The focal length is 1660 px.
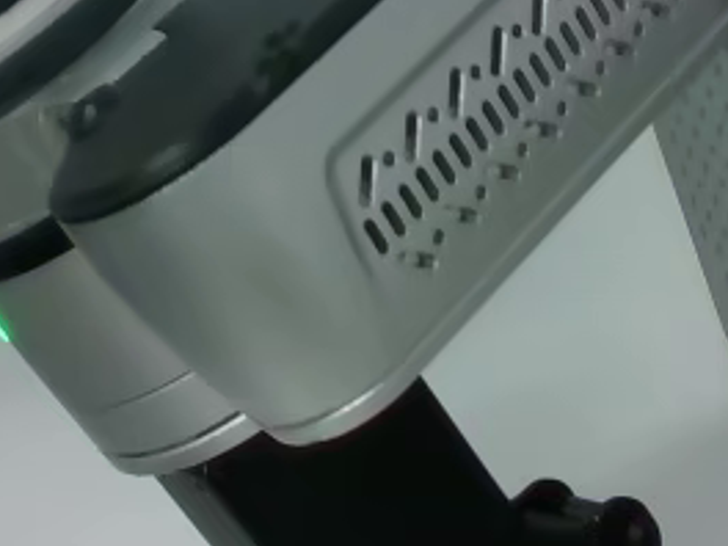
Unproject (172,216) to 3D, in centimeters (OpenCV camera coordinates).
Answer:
(-2.5, -0.7, 21.6)

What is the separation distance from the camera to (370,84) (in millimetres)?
226

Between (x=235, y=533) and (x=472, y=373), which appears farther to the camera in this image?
(x=472, y=373)

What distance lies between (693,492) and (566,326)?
9.3 cm

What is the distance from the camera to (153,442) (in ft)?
0.860

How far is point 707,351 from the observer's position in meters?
0.501

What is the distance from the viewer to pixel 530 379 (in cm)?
52.1

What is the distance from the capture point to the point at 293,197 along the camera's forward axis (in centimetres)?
22.0

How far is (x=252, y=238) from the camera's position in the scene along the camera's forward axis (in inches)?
8.64

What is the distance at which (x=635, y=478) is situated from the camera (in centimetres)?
46.8

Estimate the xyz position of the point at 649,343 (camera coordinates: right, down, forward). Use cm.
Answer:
(8.7, 2.1, 51.4)

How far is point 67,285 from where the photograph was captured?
0.254m

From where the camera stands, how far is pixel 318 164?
0.222 metres

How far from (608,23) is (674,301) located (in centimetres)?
28.7

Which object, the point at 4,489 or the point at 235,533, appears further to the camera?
the point at 4,489

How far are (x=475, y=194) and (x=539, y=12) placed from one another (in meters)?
0.028

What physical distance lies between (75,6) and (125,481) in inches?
12.96

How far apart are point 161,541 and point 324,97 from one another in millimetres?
325

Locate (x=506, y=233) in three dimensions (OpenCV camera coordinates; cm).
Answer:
(2.1, -0.6, 24.3)

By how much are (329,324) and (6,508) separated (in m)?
0.368
